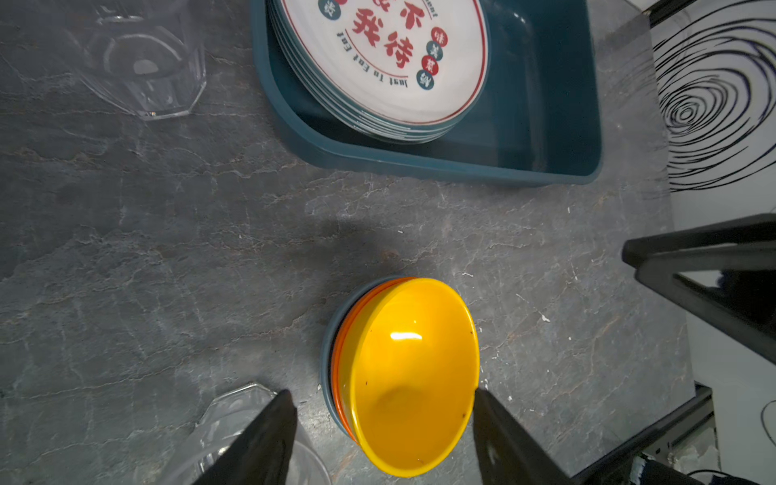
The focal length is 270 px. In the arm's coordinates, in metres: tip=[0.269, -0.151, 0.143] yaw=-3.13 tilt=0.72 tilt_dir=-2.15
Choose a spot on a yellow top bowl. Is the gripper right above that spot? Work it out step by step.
Yellow top bowl: at (413, 378)
Where the gripper would land: (305, 333)
Offset right in the picture ≈ 0.080 m
Offset up in the picture ≈ -0.035 m
Picture right, in the arm's axes = (cos(yaw), sin(yaw)) = (cos(-3.13), sin(-3.13)) = (-1.000, -0.012)
Picture up, in the arm's axes = (-sin(yaw), cos(yaw)) = (0.012, -1.000)
Move = offset right * picture right + offset up * picture up = 0.080 * (-1.000, -0.012) + (-0.035) * (0.012, -1.000) = (-0.080, 0.034) m
Goal = tip + move = (0.269, -0.151) + (-0.080, 0.034) = (0.189, -0.117) m
Distance to move = sqrt((-0.080)^2 + 0.034^2) = 0.087 m
Lined up (within 0.02 m)? 0.087 >= 0.02, so no
